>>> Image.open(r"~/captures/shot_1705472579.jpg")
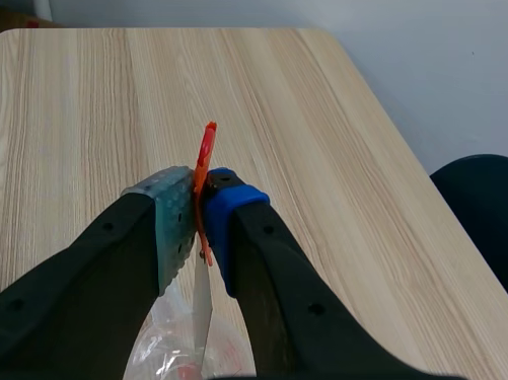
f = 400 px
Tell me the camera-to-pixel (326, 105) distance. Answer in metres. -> 0.642 m
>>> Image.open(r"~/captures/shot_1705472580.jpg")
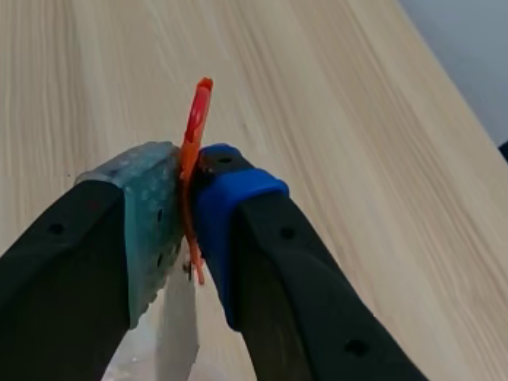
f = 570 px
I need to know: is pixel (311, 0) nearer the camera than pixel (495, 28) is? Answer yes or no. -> yes
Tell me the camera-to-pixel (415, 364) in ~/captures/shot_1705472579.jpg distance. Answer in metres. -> 0.423 m
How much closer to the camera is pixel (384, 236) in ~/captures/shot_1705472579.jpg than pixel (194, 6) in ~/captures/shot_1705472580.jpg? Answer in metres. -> 0.123 m
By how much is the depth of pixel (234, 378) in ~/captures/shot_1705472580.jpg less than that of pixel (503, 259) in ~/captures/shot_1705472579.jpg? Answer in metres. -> 0.111 m
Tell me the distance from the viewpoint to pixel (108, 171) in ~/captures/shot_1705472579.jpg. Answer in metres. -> 0.488 m
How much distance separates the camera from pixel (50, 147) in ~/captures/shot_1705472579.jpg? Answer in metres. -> 0.491 m
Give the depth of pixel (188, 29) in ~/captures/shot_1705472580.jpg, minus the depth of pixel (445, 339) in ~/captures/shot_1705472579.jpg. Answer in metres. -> 0.164 m
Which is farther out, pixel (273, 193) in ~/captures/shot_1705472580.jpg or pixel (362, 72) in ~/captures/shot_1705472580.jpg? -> pixel (362, 72) in ~/captures/shot_1705472580.jpg
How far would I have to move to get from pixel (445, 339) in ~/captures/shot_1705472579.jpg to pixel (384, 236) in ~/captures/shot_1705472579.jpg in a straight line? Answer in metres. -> 0.131 m
